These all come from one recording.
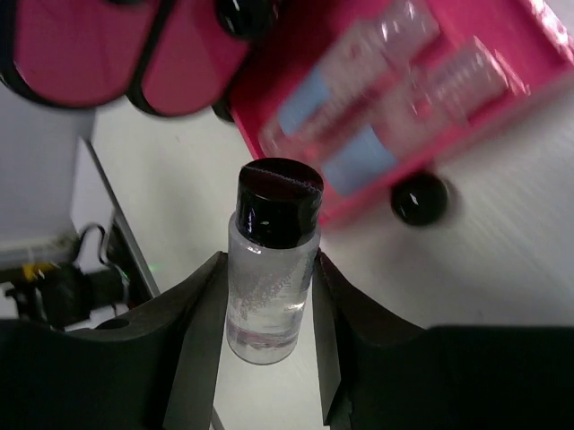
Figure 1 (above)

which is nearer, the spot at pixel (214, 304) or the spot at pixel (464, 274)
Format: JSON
{"answer": "spot at pixel (214, 304)"}
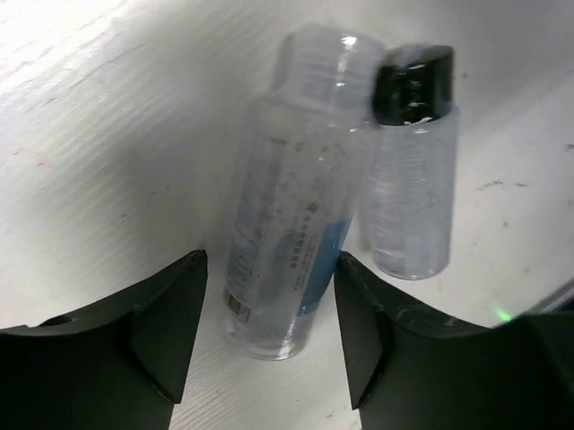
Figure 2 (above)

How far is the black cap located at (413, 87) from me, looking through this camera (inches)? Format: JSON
{"answer_in": 4.3}
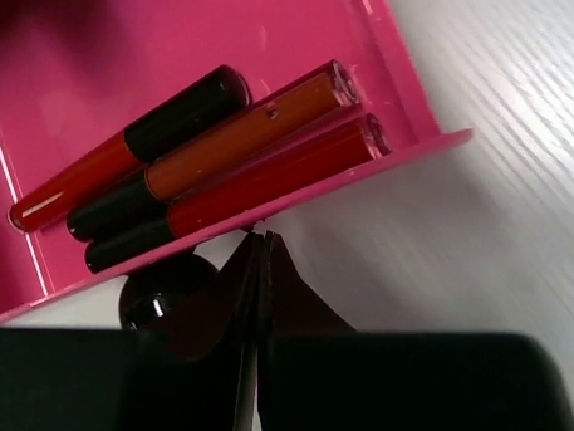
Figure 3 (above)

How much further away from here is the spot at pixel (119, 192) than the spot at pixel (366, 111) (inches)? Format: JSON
{"answer_in": 1.0}
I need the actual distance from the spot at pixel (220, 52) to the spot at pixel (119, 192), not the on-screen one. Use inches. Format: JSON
{"answer_in": 2.2}
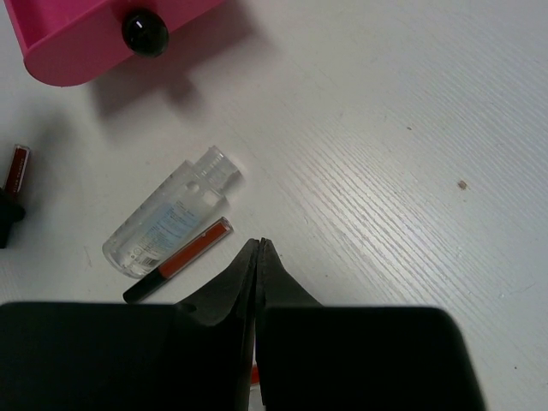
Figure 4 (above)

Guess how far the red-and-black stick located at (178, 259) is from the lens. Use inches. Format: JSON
{"answer_in": 10.4}
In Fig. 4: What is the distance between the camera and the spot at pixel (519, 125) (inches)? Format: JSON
{"answer_in": 9.1}
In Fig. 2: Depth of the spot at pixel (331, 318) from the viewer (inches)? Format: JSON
{"answer_in": 7.7}
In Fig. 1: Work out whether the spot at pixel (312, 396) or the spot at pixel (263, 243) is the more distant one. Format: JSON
{"answer": "spot at pixel (312, 396)"}
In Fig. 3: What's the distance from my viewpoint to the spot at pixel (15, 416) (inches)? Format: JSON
{"answer_in": 1.2}
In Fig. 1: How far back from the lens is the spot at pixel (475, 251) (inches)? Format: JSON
{"answer_in": 7.6}
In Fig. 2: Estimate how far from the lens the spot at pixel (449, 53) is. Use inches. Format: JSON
{"answer_in": 4.4}
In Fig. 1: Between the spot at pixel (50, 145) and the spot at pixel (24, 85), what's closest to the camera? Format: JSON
{"answer": "spot at pixel (24, 85)"}
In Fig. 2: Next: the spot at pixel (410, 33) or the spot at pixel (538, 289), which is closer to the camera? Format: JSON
{"answer": "spot at pixel (410, 33)"}
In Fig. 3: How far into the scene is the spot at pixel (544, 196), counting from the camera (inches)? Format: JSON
{"answer_in": 6.5}
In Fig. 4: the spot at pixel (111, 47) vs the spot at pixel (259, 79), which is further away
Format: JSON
{"answer": "spot at pixel (259, 79)"}
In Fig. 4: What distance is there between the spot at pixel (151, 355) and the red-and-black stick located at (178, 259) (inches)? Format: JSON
{"answer_in": 9.6}
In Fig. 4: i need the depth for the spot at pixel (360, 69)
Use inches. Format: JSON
{"answer_in": 10.6}
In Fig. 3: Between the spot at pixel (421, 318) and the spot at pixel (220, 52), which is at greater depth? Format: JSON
{"answer": "spot at pixel (421, 318)"}
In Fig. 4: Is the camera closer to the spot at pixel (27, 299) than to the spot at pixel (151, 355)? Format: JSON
{"answer": false}
